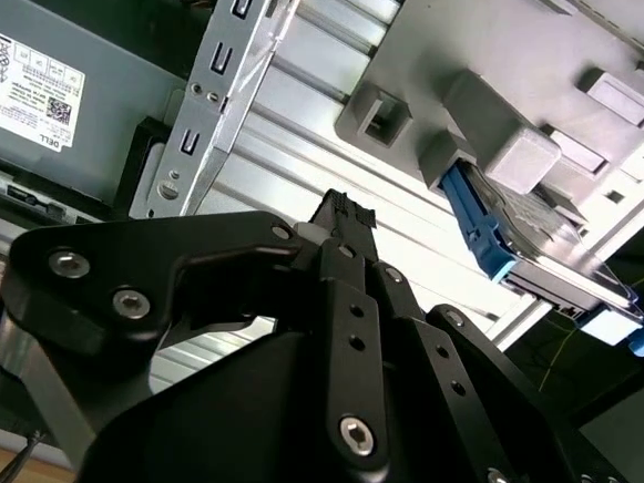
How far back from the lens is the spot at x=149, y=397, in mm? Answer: Somewhere near 70 millimeters.
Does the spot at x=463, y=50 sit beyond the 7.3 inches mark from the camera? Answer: yes
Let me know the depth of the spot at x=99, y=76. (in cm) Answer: Depth: 19 centimeters.
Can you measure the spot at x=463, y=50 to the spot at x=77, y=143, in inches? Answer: Roughly 10 inches.
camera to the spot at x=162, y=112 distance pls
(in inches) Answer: That's 8 inches.
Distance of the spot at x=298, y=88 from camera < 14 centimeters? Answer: no
